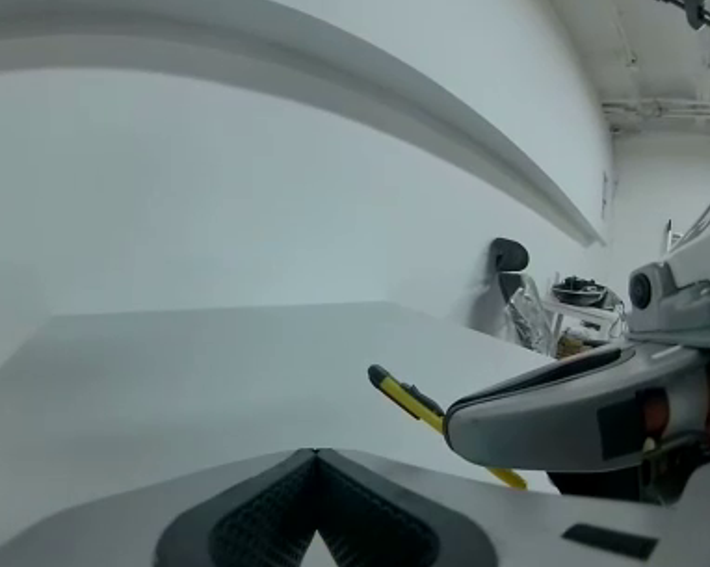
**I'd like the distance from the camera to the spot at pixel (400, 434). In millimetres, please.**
280

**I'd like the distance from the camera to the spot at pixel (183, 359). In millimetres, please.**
363

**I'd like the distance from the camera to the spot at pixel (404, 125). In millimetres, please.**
932

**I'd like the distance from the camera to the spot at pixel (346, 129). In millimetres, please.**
800

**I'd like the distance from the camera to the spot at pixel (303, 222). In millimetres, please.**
764

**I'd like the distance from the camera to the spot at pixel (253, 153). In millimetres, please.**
649

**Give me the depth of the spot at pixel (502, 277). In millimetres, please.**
1260

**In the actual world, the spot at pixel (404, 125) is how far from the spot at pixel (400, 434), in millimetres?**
975

